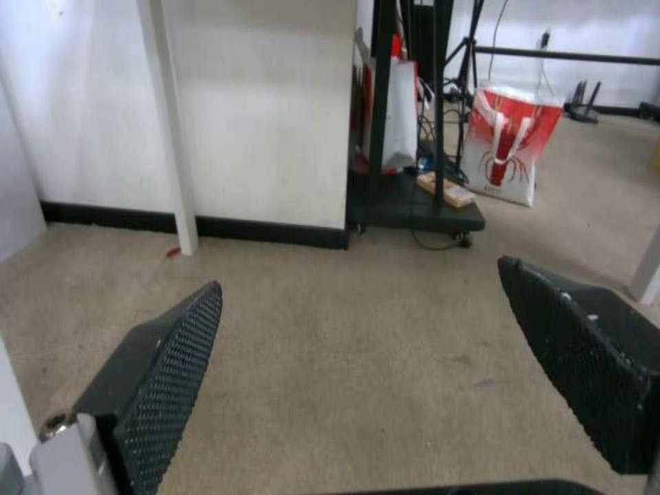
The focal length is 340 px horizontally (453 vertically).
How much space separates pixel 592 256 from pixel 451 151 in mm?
778

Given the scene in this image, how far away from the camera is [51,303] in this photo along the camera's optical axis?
0.742 metres

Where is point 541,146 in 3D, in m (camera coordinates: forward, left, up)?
(1.168, -0.743, 0.284)

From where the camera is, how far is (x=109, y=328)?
2.295 feet

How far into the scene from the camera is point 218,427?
0.548 metres

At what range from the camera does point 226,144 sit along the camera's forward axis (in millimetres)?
869

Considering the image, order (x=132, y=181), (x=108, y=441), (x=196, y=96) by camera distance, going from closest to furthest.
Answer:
(x=108, y=441) → (x=196, y=96) → (x=132, y=181)

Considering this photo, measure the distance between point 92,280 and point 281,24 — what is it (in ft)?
2.114

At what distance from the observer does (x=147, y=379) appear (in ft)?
0.246

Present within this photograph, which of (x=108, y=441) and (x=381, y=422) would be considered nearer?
(x=108, y=441)

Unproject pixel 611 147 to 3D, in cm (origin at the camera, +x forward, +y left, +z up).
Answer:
(196.0, -166.5, 47.7)

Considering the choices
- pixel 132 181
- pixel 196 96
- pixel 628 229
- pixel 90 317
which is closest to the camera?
pixel 90 317

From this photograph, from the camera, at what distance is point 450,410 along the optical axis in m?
0.590

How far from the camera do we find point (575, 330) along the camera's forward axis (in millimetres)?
83

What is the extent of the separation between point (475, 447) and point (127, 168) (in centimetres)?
97.1

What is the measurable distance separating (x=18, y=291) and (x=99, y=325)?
0.818 ft

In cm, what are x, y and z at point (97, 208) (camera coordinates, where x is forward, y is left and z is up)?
(96.4, 67.8, 10.0)

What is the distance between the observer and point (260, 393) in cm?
60.1

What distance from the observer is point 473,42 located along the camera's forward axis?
1498 mm

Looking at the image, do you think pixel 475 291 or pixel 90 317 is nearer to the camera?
pixel 90 317

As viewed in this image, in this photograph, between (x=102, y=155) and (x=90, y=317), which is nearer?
(x=90, y=317)

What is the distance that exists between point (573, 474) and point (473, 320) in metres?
0.295

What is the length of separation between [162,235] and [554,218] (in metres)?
1.315
